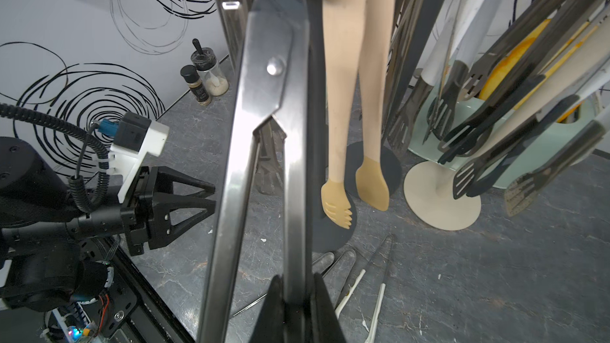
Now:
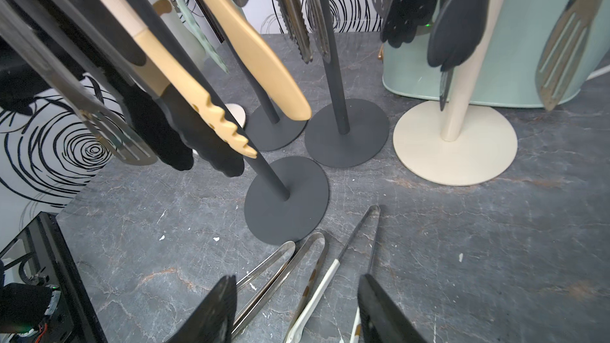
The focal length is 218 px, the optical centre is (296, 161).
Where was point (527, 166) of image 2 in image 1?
[483, 224]
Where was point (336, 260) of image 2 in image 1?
[363, 270]
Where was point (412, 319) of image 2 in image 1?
[408, 311]
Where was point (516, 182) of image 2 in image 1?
[476, 233]
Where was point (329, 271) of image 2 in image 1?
[360, 276]
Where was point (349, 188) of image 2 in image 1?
[370, 217]
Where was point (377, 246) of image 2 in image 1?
[389, 262]
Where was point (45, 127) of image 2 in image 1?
[73, 101]
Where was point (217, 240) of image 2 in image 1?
[264, 241]
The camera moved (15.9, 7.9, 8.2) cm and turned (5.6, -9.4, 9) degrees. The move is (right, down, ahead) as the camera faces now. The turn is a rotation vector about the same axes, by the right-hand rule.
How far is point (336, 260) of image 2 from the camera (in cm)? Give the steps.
Match in image 1: (363, 270)
Lens distortion: small, but non-square pixels can throw off triangulation
Depth ~ 25.4 cm
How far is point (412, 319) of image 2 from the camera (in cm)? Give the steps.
Match in image 1: (408, 311)
Lens distortion: small, but non-square pixels can throw off triangulation
Depth ~ 21.8 cm
